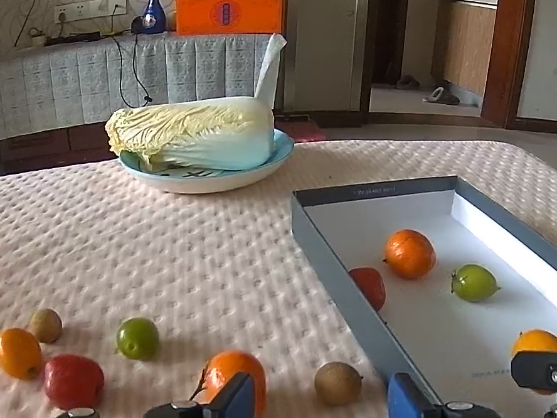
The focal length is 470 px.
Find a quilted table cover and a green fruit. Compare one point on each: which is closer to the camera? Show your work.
Quilted table cover: at (71, 219), depth ≈ 42.2 cm
Green fruit: at (475, 284), depth ≈ 32.6 cm
Compare the depths: 32.6 < 42.2
Closer to the camera: green fruit
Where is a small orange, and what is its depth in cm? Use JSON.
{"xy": [15, 352], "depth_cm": 23.9}
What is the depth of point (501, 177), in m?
0.581
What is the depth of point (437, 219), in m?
0.451
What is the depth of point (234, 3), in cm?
150.5
